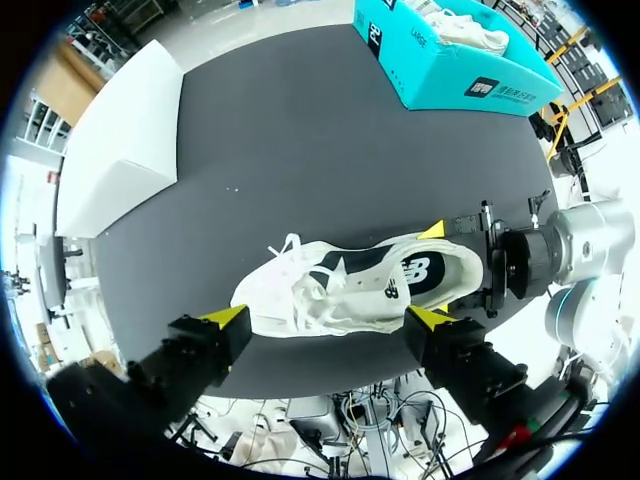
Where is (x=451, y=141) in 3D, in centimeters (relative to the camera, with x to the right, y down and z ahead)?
(20.5, -15.2, 28.1)

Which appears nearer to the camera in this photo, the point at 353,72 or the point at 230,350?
the point at 230,350

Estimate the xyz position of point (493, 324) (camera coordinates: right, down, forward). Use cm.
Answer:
(30.2, 16.6, 26.6)

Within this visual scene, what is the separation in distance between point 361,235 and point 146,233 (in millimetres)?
382

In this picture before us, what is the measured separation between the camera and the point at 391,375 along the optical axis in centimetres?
26.7

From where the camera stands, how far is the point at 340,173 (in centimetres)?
28.1

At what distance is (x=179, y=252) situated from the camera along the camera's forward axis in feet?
0.921

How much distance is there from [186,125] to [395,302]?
43.5 centimetres

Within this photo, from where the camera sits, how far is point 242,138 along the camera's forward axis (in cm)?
28.7

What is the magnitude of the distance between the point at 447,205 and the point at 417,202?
0.169 feet

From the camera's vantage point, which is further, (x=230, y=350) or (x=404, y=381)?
(x=404, y=381)

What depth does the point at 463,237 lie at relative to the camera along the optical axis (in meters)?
0.274

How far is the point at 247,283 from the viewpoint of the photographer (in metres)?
0.235

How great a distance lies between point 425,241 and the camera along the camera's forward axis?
195 mm

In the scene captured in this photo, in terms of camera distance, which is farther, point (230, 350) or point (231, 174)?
point (231, 174)

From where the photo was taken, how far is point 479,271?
157 millimetres

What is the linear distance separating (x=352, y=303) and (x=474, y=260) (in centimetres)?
12.4
